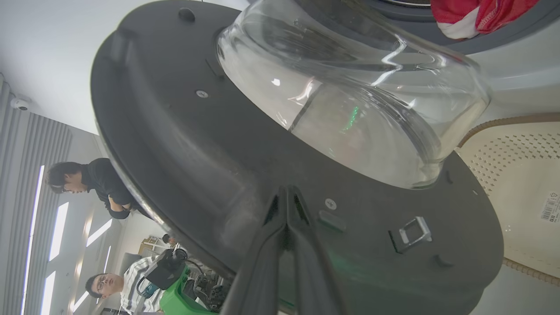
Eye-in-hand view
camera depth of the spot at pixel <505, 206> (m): 0.364
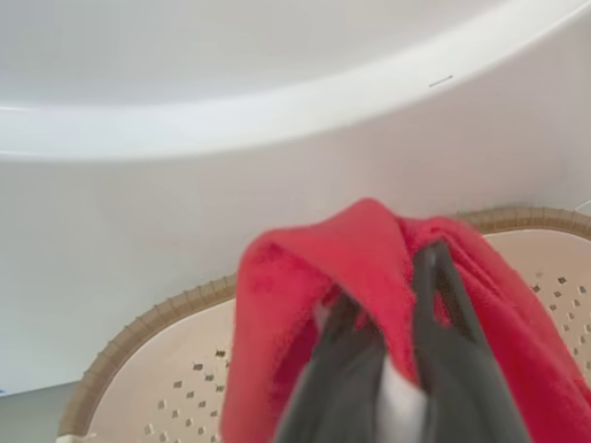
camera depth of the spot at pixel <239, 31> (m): 0.217
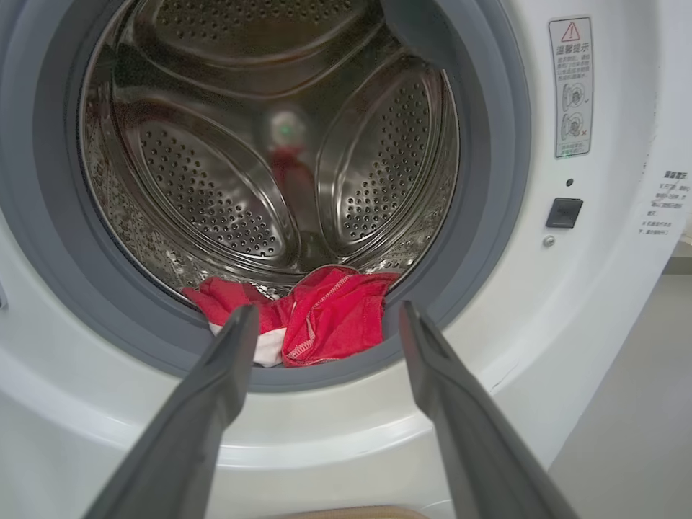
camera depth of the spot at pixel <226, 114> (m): 0.532
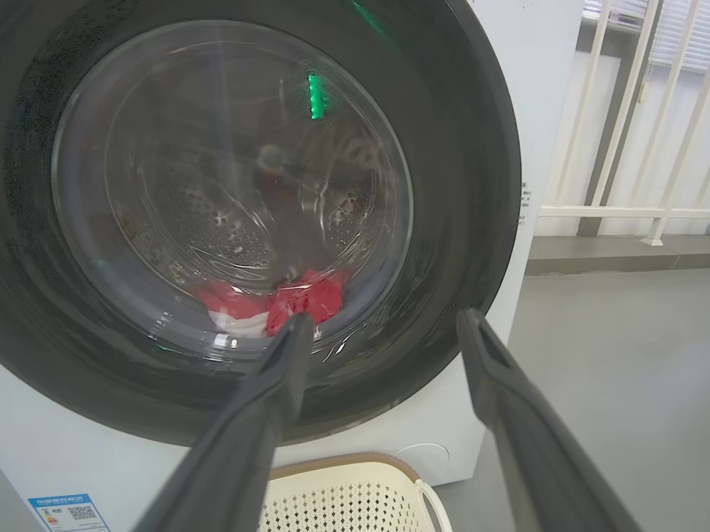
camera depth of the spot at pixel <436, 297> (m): 0.362
